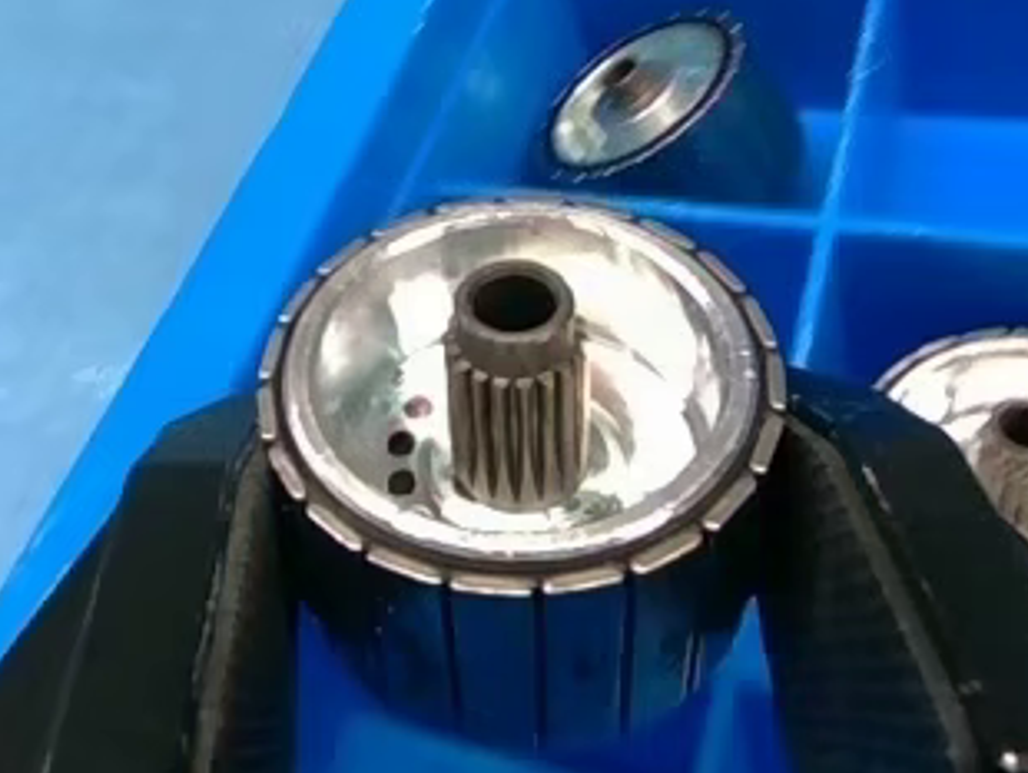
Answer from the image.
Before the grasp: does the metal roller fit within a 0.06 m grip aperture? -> Yes
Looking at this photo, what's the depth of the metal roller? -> Around 0.086 m
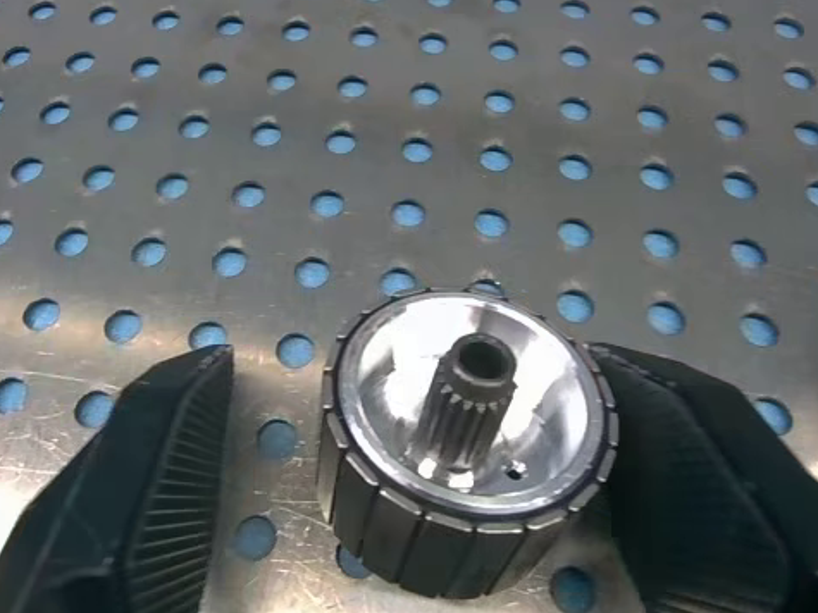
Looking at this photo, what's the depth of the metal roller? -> Around 0.080 m
